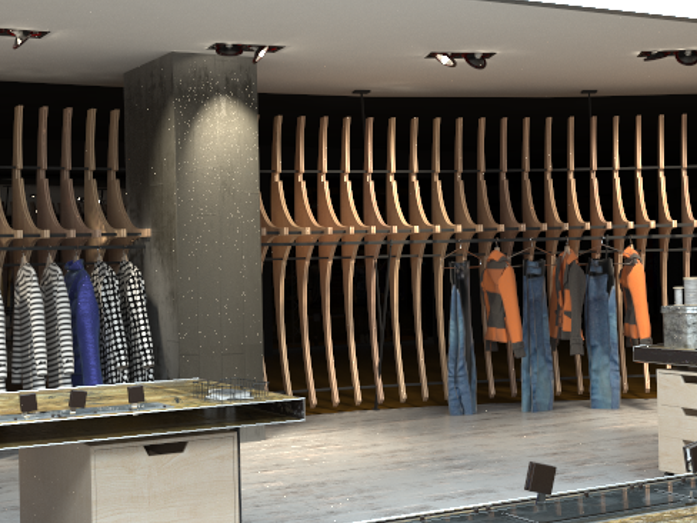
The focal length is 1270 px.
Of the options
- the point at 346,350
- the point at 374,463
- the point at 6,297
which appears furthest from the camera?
the point at 346,350

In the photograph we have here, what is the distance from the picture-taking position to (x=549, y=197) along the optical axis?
36.3ft

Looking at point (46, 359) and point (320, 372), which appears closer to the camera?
point (46, 359)

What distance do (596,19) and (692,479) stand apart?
5.46 meters

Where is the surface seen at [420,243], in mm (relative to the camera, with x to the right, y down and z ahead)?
(619, -153, 10809)

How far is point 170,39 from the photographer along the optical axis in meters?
8.50

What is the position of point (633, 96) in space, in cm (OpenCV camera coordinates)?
(292, -169, 1280)

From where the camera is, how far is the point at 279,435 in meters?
9.52

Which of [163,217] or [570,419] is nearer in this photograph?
[163,217]

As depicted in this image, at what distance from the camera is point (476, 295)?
1927cm

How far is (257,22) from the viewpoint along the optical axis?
26.0 ft

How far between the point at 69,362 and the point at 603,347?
4.33m

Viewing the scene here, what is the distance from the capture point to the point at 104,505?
4.74 metres

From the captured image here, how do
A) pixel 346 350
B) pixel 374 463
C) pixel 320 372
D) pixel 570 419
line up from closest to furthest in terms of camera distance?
pixel 374 463 → pixel 570 419 → pixel 320 372 → pixel 346 350

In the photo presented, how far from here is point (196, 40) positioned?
28.1 feet

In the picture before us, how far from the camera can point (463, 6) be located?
24.5 feet

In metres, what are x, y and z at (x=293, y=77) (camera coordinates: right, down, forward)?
(-0.44, -1.49, 10.33)

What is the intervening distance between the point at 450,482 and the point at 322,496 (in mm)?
783

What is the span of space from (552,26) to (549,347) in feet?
10.7

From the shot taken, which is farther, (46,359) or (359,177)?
(359,177)

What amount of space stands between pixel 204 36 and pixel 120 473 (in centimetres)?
427

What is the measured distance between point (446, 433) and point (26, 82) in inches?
194

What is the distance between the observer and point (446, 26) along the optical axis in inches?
320
